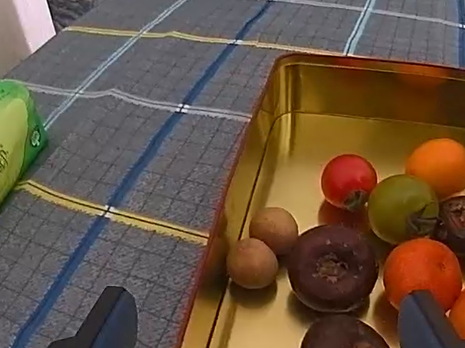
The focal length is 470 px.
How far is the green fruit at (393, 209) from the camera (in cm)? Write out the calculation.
Actual size ≈ 3.7 cm
Edge pixels: (367, 216), (436, 198)
Apparent size = √((436 - 367)² + (216 - 198)²) = 71 px
Depth = focal length × actual size / apparent size = 470 × 3.7 / 71 = 24.5 cm
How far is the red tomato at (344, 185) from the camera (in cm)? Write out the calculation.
Actual size ≈ 3.1 cm
Edge pixels: (333, 205), (361, 157)
Apparent size = √((361 - 333)² + (205 - 157)²) = 56 px
Depth = focal length × actual size / apparent size = 470 × 3.1 / 56 = 26.0 cm
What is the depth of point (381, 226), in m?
0.233
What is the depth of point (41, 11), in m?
0.983
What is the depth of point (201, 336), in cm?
18.8
